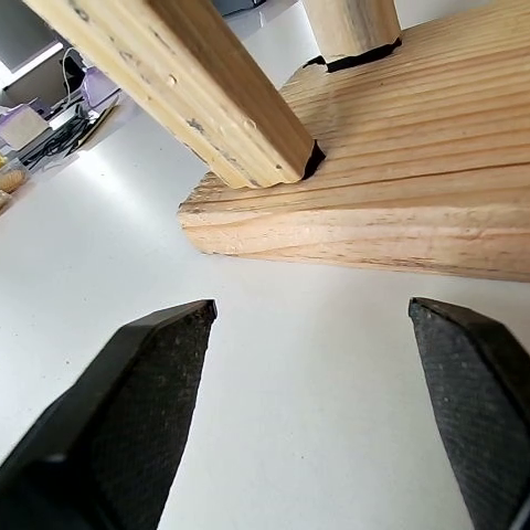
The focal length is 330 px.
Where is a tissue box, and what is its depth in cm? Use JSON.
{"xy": [21, 126], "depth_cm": 72.3}
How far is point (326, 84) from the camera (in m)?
0.22
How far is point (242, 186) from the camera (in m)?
0.17
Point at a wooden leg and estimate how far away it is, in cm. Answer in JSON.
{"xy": [173, 54], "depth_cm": 11.9}
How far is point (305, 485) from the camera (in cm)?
10.2
